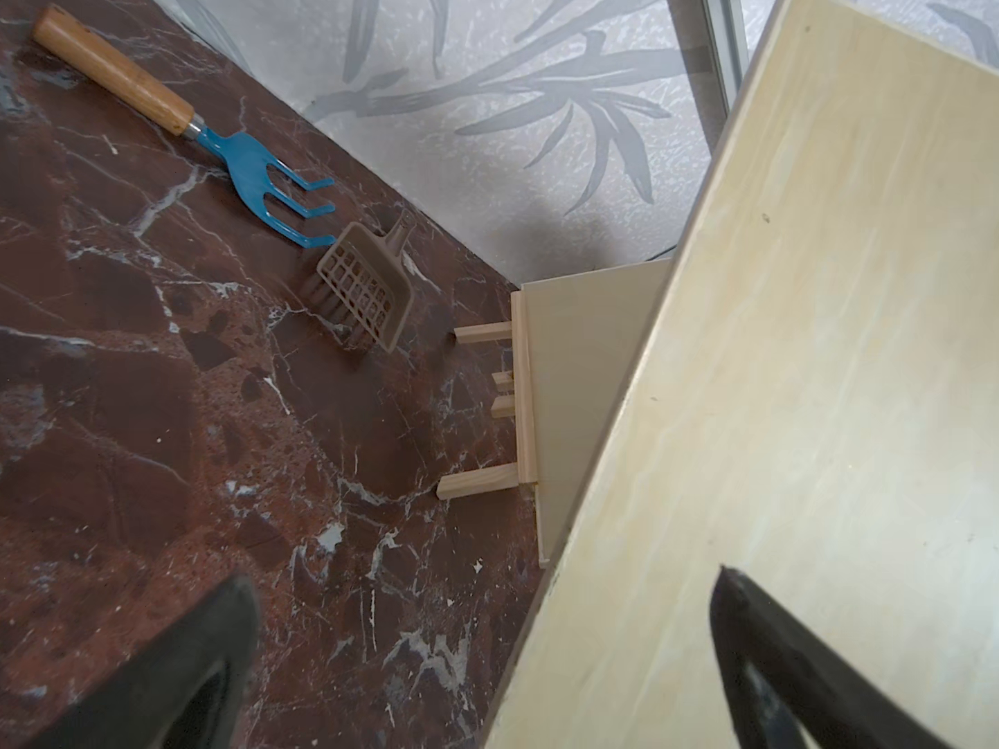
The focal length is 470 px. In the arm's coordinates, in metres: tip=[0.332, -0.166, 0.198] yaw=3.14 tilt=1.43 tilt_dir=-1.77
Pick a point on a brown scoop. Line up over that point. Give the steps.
Brown scoop: at (366, 284)
Going straight down, the gripper lands at: (60, 730)
Error right in the picture ≈ 0.058 m
Error up in the picture ≈ 0.312 m
Picture right, in the arm's axes = (cos(yaw), sin(yaw)) = (cos(3.14), sin(3.14)) = (-1.000, 0.002)
Picture up, in the arm's axes = (-sin(yaw), cos(yaw)) = (-0.002, -1.000)
Move = error right * picture right + error up * picture up = 0.058 * (-1.000, 0.002) + 0.312 * (-0.002, -1.000) = (-0.059, -0.312) m
Goal = tip + move = (0.332, -0.166) + (-0.059, -0.312) = (0.273, -0.478) m
Distance to move = sqrt((-0.059)^2 + (-0.312)^2) = 0.318 m
Lined up before moving (within 0.02 m)? 0.318 >= 0.02, so no
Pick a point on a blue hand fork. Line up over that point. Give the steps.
Blue hand fork: at (178, 121)
Going straight down, the gripper lands at: (60, 730)
Error right in the picture ≈ -0.116 m (measured parallel to the ground, though from here the point appears right of the landing spot)
Error up in the picture ≈ 0.276 m
Picture right, in the arm's axes = (cos(yaw), sin(yaw)) = (cos(3.14), sin(3.14)) = (-1.000, 0.002)
Picture up, in the arm's axes = (-sin(yaw), cos(yaw)) = (-0.002, -1.000)
Move = error right * picture right + error up * picture up = -0.116 * (-1.000, 0.002) + 0.276 * (-0.002, -1.000) = (0.115, -0.276) m
Goal = tip + move = (0.332, -0.166) + (0.115, -0.276) = (0.447, -0.442) m
Distance to move = sqrt(0.115^2 + (-0.276)^2) = 0.299 m
Lined up before moving (within 0.02 m)? 0.299 >= 0.02, so no
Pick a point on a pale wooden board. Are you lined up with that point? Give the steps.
Pale wooden board: at (896, 386)
Going straight down, the gripper lands at: (60, 730)
Error right in the picture ≈ 0.098 m
Error up in the picture ≈ 0.070 m
Picture right, in the arm's axes = (cos(yaw), sin(yaw)) = (cos(3.14), sin(3.14)) = (-1.000, 0.002)
Picture up, in the arm's axes = (-sin(yaw), cos(yaw)) = (-0.002, -1.000)
Move = error right * picture right + error up * picture up = 0.098 * (-1.000, 0.002) + 0.070 * (-0.002, -1.000) = (-0.098, -0.070) m
Goal = tip + move = (0.332, -0.166) + (-0.098, -0.070) = (0.234, -0.236) m
Distance to move = sqrt((-0.098)^2 + (-0.070)^2) = 0.120 m
Lined up (within 0.02 m)? 0.120 >= 0.02, so no
